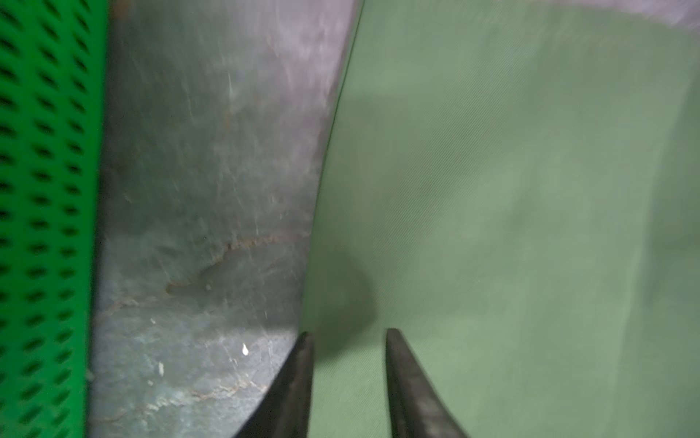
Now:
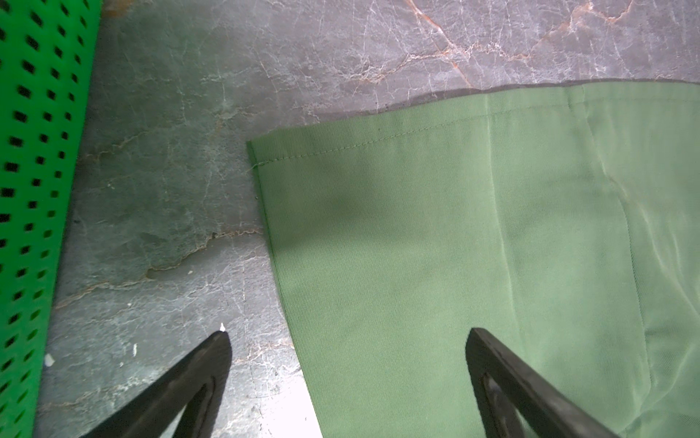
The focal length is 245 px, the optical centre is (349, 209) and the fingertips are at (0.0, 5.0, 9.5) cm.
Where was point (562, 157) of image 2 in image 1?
out of view
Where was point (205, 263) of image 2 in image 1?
[223, 277]
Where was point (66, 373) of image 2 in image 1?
[104, 388]
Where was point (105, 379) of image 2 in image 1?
[137, 397]
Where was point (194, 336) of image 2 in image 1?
[217, 357]
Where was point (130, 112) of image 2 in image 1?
[140, 118]
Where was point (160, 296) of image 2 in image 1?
[181, 313]
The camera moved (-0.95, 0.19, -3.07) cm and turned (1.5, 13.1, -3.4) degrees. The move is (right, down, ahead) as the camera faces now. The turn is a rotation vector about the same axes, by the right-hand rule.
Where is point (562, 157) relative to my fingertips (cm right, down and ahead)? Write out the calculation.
Match in image 1: out of view, so can't triangulate
Depth ≈ 18.2 cm
Right of the camera ≈ 15.9 cm
Down from the camera ≈ -3.6 cm
From the fingertips = (right, down, depth) - fingertips = (15.9, -3.6, 18.2) - (0.0, 5.0, 9.5) = (15.9, -8.6, 8.7) cm
Between the fingers? no
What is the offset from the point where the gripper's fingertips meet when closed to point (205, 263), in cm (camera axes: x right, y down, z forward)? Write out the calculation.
Match in image 1: (223, 277)
Lens distortion: small
Without the rotation = (223, 277) rotated by (-1.5, -13.1, 3.4) degrees = (135, 285)
Shift in x = 135 - 205 = -70 px
Pixels from centre = 135 - 349 = -214 px
Depth = (focal length · move right - pixels from centre · move ahead) / shift = (245 · (-0.95) - (-214) · (-3.07)) / (-70) = (-232.75 - 656.98) / (-70) = -889.73 / (-70) = 12.7 cm
Right of the camera ≈ -7.5 cm
Down from the camera ≈ 2.6 cm
From the fingertips = (right, down, depth) - fingertips = (-7.5, 2.6, 12.7) - (0.0, 5.0, 9.5) = (-7.5, -2.4, 3.2) cm
Between the fingers? no
